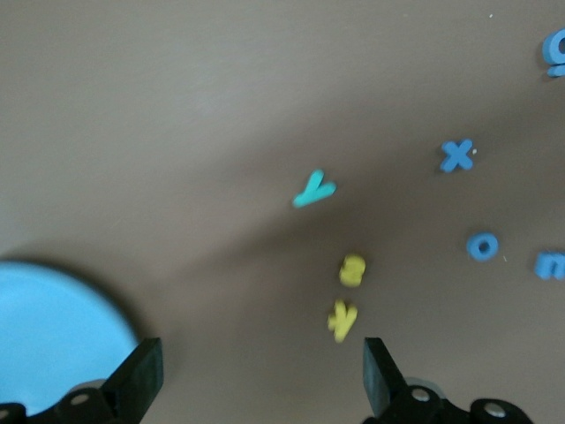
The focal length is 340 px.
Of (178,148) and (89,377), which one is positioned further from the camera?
(89,377)

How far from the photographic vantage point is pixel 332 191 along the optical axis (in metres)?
0.287

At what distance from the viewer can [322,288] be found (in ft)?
1.039

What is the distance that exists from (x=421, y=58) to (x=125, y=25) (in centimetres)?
22.5

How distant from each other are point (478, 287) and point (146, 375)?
0.304 m

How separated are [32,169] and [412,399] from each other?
314 mm

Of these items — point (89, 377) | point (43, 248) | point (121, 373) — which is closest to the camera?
point (121, 373)

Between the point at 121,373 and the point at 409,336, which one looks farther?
the point at 409,336

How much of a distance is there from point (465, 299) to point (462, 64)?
211 mm

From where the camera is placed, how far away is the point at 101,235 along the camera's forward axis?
11.54 inches

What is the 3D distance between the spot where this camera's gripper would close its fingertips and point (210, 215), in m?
0.153

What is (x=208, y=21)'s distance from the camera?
0.251 m

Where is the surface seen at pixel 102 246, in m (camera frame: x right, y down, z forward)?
(-0.159, 0.027, 0.296)

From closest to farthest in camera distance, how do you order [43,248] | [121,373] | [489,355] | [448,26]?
[121,373], [448,26], [43,248], [489,355]

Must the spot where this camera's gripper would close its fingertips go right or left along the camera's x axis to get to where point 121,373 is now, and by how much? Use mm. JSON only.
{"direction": "left", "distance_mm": 47}

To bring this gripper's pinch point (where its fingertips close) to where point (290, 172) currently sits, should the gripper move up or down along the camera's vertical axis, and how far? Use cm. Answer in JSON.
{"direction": "up", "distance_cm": 9.8}

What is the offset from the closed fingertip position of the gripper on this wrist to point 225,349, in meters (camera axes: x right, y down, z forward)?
(-0.048, 0.067, 0.166)

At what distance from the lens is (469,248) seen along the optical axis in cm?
30.8

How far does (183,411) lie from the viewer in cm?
34.9

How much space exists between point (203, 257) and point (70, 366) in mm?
167

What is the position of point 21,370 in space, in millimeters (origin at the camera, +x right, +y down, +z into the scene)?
(-246, 145, 318)

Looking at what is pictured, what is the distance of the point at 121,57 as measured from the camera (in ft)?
0.838

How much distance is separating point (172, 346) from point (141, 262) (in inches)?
3.54

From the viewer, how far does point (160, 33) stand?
0.252m

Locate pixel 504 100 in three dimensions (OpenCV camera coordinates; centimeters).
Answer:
(17.8, -9.4, 27.6)

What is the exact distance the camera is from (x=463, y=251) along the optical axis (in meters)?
0.312
